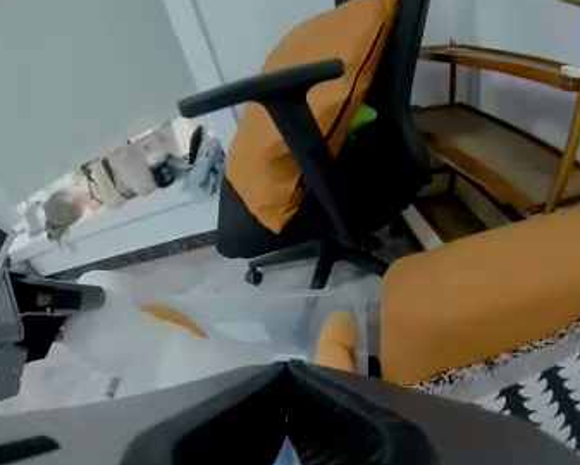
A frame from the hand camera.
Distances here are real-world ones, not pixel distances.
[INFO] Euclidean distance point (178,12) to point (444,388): 118.9 cm
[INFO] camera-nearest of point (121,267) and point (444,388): Point (444,388)
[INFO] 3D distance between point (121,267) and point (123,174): 65.0 cm
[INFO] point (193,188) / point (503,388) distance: 114.7 cm
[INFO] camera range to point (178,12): 70.1 cm
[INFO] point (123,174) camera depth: 108.0 cm
